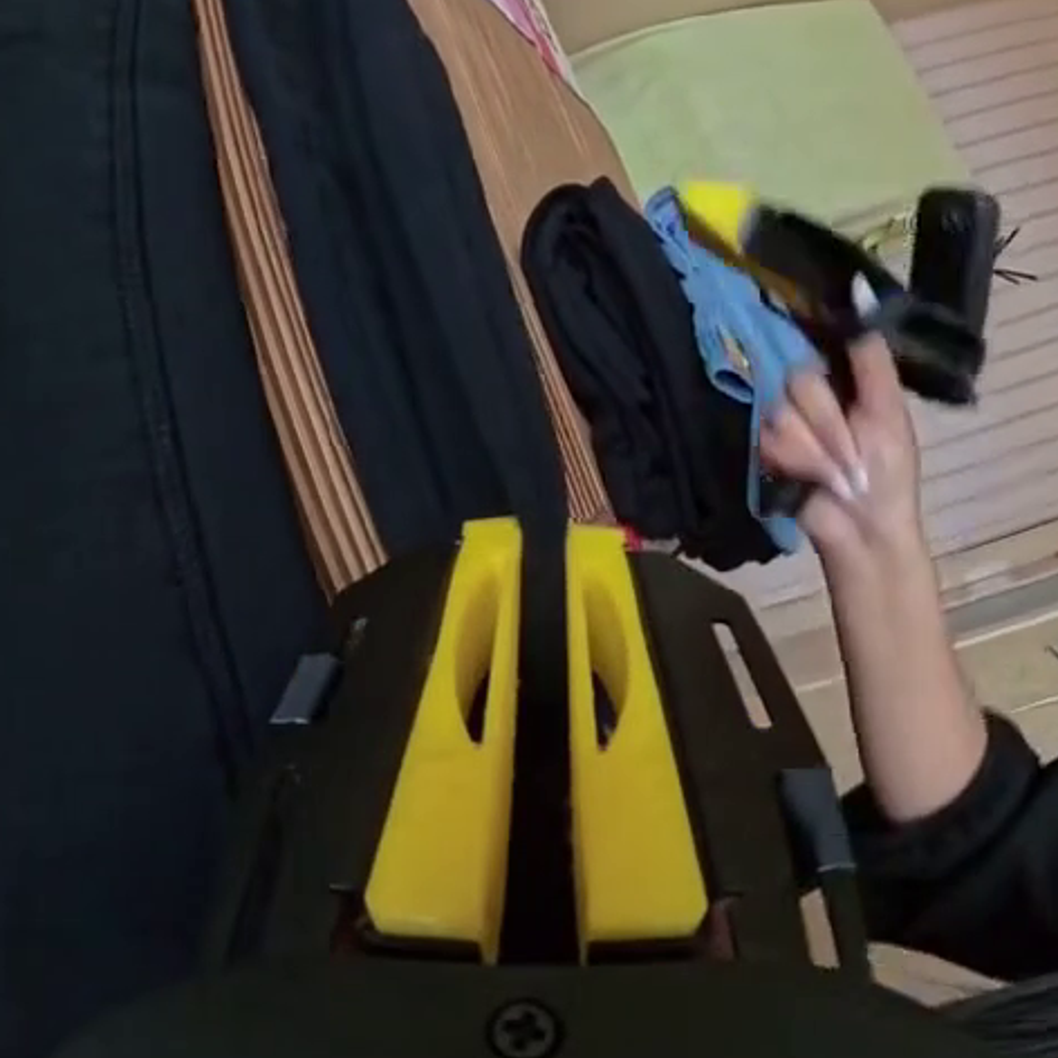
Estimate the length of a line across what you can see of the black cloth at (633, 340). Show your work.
Real span ≈ 39.1 cm
Endpoints: (575, 187), (721, 568)
Span in pixels = √((721 − 575)² + (568 − 187)²) = 408 px
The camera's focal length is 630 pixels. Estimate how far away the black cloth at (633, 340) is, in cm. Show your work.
Distance = focal length × real span ÷ span in pixels = 630 × 39.1 ÷ 408 = 60.4 cm
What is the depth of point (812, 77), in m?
1.929
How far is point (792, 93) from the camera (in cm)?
195.4
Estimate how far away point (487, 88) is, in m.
0.640
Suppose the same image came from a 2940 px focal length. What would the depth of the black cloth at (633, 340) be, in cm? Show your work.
Distance = focal length × real span ÷ span in pixels = 2940 × 39.1 ÷ 408 = 281.8 cm
